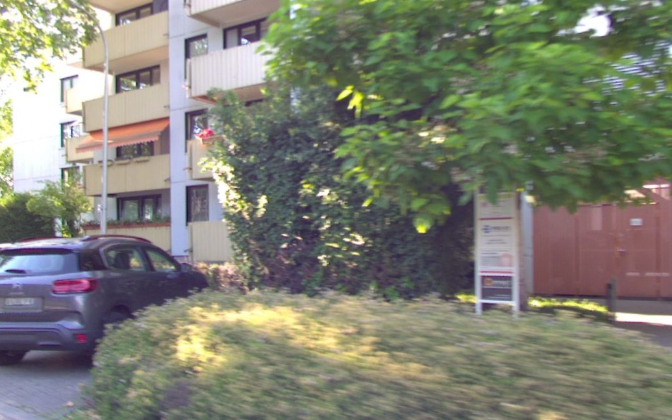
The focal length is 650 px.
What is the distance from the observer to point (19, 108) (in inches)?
1879

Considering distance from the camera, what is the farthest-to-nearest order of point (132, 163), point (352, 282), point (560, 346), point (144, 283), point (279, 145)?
point (132, 163), point (279, 145), point (352, 282), point (144, 283), point (560, 346)

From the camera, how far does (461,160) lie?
8082 millimetres

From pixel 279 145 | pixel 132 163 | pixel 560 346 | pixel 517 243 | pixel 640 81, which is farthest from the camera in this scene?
pixel 132 163

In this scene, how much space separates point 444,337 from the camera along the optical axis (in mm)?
5070

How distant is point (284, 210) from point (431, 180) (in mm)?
5333

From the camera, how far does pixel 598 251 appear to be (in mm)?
15194

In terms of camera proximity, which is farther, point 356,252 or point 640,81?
point 356,252

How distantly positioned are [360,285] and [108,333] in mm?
5167

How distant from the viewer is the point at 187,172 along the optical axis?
24575 millimetres

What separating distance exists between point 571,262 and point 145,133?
57.0 ft

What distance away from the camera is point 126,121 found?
26.6 m

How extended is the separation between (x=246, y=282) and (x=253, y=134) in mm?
3161

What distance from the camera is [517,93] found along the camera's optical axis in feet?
24.8

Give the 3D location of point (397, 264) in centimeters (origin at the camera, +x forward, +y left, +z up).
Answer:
(1143, -106, -93)

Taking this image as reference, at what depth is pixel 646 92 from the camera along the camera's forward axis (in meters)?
9.74

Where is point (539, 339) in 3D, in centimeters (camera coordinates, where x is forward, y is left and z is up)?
(488, -151, -94)

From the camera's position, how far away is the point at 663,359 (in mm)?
4982

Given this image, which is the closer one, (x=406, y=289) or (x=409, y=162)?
(x=409, y=162)

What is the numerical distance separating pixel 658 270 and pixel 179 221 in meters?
16.5

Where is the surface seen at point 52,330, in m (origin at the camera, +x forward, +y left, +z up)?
(7.48, 3.38, -1.39)

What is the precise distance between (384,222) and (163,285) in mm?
4018

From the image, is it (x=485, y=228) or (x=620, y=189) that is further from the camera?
(x=485, y=228)
